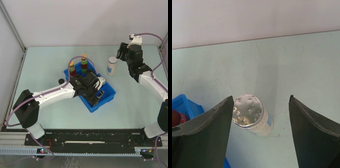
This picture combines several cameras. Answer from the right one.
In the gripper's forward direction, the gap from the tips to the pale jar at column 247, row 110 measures 0.043 metres.
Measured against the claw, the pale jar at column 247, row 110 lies left.
